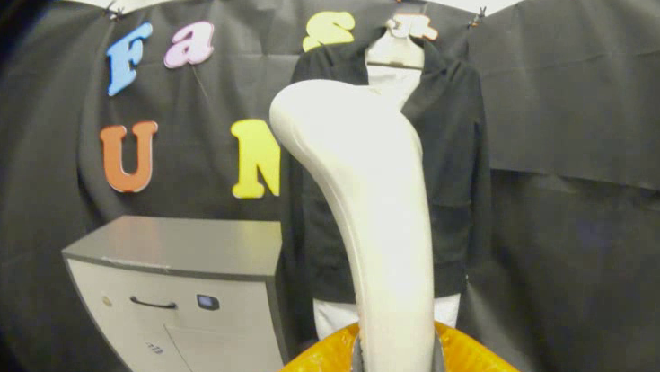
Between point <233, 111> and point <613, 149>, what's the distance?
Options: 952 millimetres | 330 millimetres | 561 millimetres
952 millimetres
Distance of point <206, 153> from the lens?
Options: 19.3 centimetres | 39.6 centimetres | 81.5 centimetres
81.5 centimetres
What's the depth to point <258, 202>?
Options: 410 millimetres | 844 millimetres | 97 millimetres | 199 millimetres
844 millimetres
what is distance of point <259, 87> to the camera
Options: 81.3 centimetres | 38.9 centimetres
81.3 centimetres
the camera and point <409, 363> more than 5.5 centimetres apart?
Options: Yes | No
Yes
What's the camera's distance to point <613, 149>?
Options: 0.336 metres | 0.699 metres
0.336 metres
